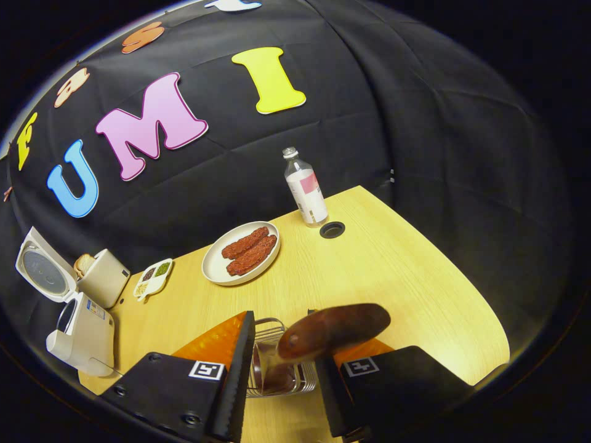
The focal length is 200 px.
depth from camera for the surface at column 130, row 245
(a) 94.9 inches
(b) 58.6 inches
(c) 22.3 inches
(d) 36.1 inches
c
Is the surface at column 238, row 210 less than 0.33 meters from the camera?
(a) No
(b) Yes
a
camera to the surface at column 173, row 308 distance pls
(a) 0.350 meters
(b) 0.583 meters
a
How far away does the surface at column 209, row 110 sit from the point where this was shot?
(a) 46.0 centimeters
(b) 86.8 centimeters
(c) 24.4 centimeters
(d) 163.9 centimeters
a
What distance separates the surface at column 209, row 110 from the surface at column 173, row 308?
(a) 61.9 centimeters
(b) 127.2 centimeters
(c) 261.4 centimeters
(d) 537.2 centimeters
a
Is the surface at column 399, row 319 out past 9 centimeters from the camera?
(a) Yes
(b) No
a
